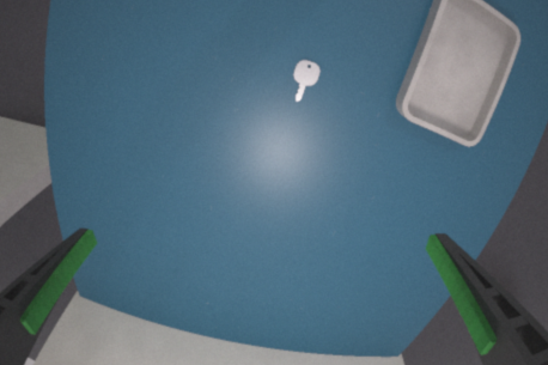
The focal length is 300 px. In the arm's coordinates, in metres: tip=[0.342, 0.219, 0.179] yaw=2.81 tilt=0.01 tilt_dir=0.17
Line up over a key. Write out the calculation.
Key: at (305, 75)
Where the gripper would land: (279, 92)
Gap right in the image ≈ 0.026 m
Gap up in the image ≈ 0.019 m
Image right, in the arm's axes = (cos(yaw), sin(yaw)) = (cos(2.81), sin(2.81)) = (-0.946, 0.326)
Image up, in the arm's axes = (-sin(yaw), cos(yaw)) = (-0.326, -0.946)
Move = gap right · image right + gap up · image up = 0.026 · (-0.946, 0.326) + 0.019 · (-0.326, -0.946) = (-0.031, -0.009) m
New position = tip + move = (0.342, 0.219) + (-0.031, -0.009) = (0.311, 0.210) m
Length of the move = √((-0.031)² + (-0.009)²) = 0.032 m
Lined up already (within 0.02 m)? 0.032 ≥ 0.02, so no
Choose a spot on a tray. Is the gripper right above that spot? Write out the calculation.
Tray: at (458, 66)
Where the gripper would land: (279, 92)
Gap right in the image ≈ 0.205 m
Gap up in the image ≈ 0.044 m
Image right, in the arm's axes = (cos(yaw), sin(yaw)) = (cos(2.81), sin(2.81)) = (-0.946, 0.326)
Image up, in the arm's axes = (-sin(yaw), cos(yaw)) = (-0.326, -0.946)
Move = gap right · image right + gap up · image up = 0.205 · (-0.946, 0.326) + 0.044 · (-0.326, -0.946) = (-0.208, 0.025) m
New position = tip + move = (0.342, 0.219) + (-0.208, 0.025) = (0.134, 0.244) m
Length of the move = √((-0.208)² + 0.025²) = 0.209 m
Lined up (within 0.02 m)? 0.209 ≥ 0.02, so no
